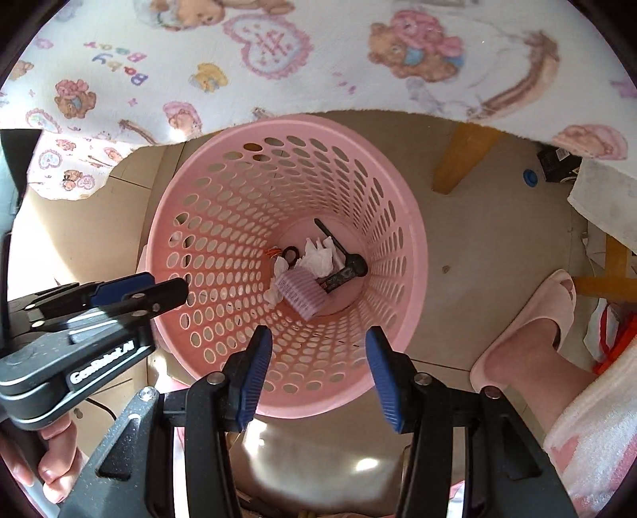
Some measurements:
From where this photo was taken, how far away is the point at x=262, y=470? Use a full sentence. The point at x=262, y=470 lies at roughly 40.6 centimetres from the camera.
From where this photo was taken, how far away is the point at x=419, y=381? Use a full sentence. The point at x=419, y=381 lies at roughly 7.4 centimetres from the camera.
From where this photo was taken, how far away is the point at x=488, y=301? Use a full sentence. The point at x=488, y=301 lies at roughly 32.4 centimetres from the camera.
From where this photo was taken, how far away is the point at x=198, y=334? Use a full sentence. The point at x=198, y=334 lies at roughly 21.9 centimetres from the camera.
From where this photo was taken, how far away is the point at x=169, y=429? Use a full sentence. The point at x=169, y=429 lies at roughly 6.1 centimetres from the camera.
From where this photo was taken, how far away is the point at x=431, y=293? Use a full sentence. The point at x=431, y=293 lies at roughly 34.5 centimetres from the camera.
